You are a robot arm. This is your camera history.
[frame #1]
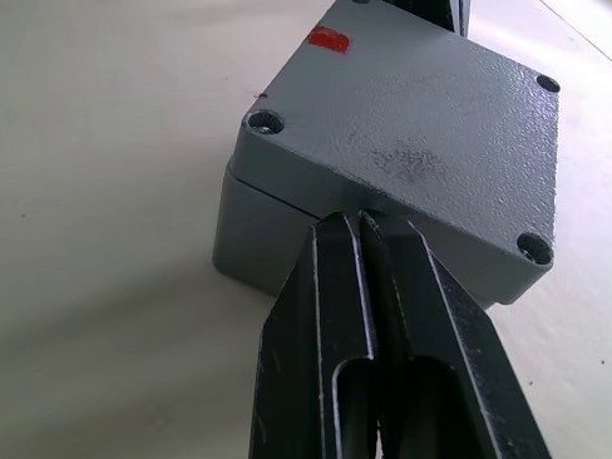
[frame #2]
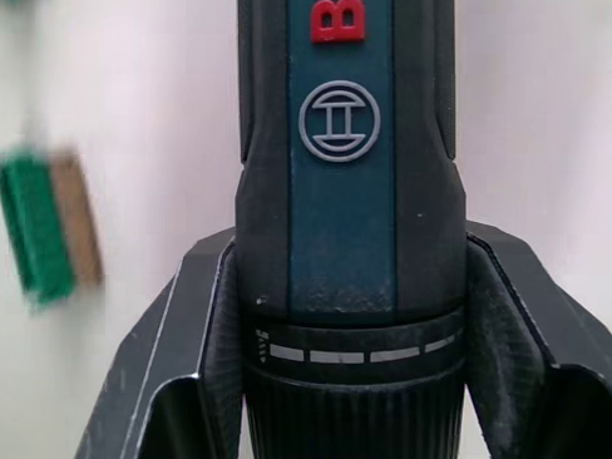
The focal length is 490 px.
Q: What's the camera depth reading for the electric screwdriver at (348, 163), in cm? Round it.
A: 7 centimeters
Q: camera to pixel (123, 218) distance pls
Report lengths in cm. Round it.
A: 15 centimeters
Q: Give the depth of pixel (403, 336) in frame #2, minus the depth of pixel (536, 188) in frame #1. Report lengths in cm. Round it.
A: -4 centimeters
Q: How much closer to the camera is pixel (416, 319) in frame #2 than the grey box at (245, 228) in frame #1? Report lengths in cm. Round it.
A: 5 centimeters
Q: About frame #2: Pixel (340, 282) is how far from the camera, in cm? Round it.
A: 7 centimeters
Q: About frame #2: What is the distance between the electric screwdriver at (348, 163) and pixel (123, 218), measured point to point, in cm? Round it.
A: 10 centimeters
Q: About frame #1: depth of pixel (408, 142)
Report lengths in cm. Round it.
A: 11 centimeters
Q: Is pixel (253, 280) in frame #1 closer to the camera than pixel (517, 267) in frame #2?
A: no
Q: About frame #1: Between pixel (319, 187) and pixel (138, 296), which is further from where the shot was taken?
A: pixel (138, 296)
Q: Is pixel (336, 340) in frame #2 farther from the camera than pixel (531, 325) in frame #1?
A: no
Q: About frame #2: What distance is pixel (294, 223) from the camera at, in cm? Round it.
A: 7 centimeters
